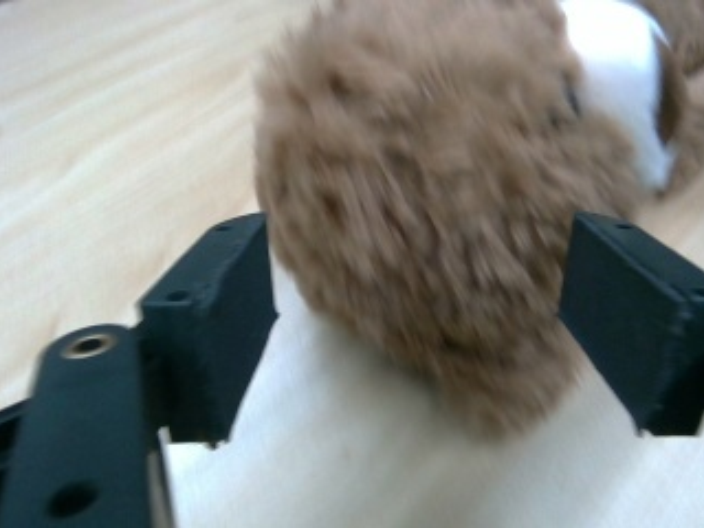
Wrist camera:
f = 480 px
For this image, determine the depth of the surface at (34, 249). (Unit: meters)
0.24
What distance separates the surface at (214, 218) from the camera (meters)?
0.24
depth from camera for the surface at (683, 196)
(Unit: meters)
0.22
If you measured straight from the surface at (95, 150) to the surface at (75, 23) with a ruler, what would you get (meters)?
0.17
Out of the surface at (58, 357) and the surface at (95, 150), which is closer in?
surface at (58, 357)
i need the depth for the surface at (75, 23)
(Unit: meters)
0.38
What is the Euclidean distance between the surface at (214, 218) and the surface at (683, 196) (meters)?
0.23
